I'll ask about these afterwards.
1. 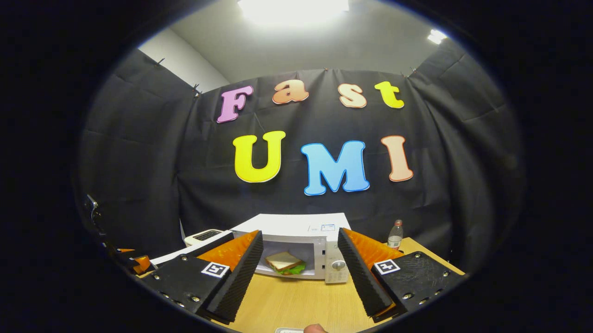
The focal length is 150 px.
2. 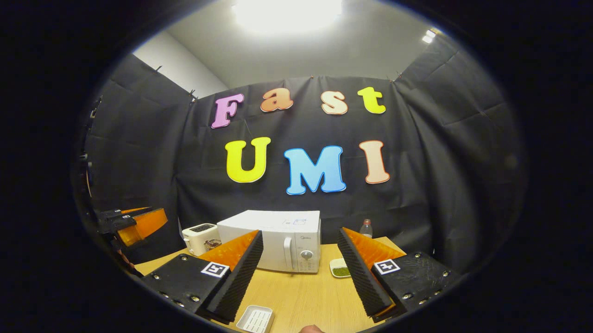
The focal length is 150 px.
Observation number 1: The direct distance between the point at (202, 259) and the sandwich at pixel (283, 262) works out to 0.502 m.
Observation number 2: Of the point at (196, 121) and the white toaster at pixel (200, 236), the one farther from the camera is the point at (196, 121).
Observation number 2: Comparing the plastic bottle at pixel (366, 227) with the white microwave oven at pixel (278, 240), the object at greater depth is the plastic bottle.
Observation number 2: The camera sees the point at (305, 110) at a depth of 0.929 m.
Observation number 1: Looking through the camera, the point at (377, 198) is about 0.703 m away.
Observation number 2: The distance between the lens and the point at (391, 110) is 0.841 m.
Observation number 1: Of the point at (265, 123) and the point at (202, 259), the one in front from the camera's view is the point at (202, 259).
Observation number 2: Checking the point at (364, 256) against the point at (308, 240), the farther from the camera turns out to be the point at (308, 240).
